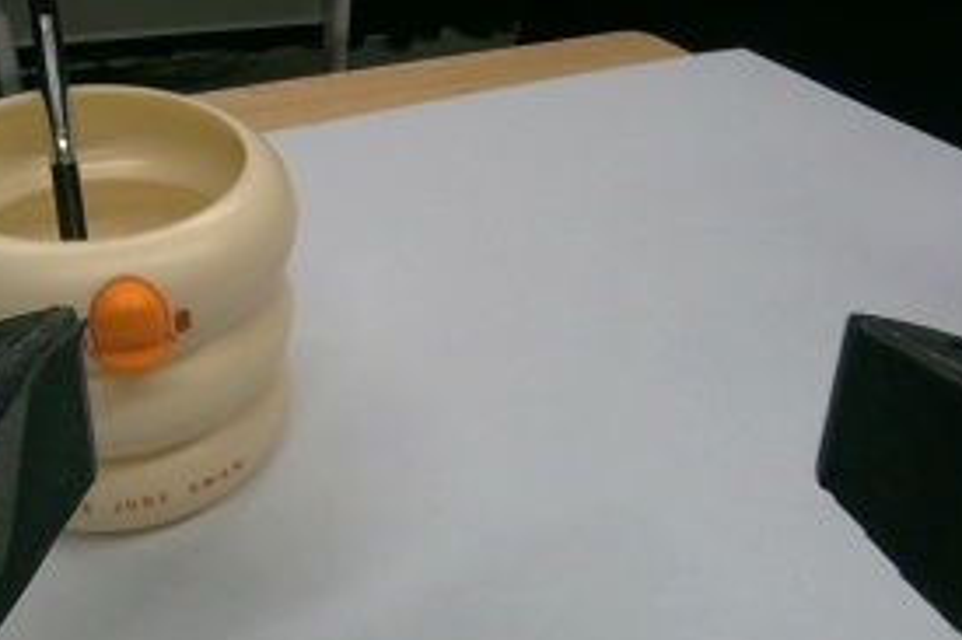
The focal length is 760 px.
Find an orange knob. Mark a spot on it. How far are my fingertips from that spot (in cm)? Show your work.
Where the fingertips would meet: at (447, 351), depth ≈ 11.4 cm
Orange knob: at (131, 320), depth ≈ 16.2 cm
Ahead = object depth - fingertip depth = 16.2 - 11.4 = 4.8 cm
Right of the fingertips ≈ -6.3 cm
Down from the fingertips ≈ -0.4 cm
Distance = √(ahead² + right² + down²) = √(4.8² + (-6.3)² + (-0.4)²) = 7.9 cm
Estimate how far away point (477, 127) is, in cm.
45.1
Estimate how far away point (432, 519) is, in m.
0.235
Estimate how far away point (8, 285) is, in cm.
16.0
